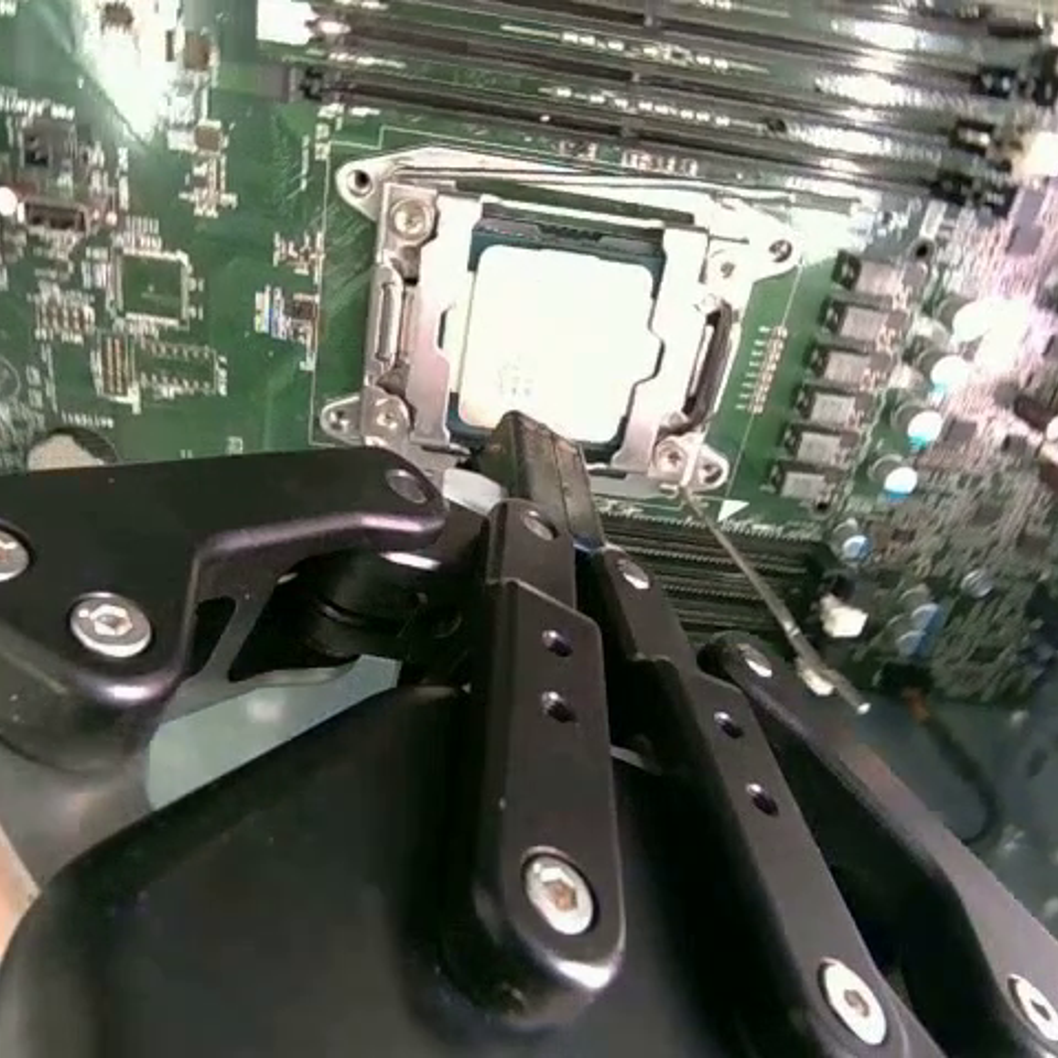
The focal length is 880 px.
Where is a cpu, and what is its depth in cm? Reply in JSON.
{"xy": [552, 331], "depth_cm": 19.5}
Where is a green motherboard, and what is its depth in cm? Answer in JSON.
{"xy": [137, 287], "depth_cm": 20.1}
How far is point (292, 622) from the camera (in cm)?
10.8
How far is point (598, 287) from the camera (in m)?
0.190
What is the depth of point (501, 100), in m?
0.177
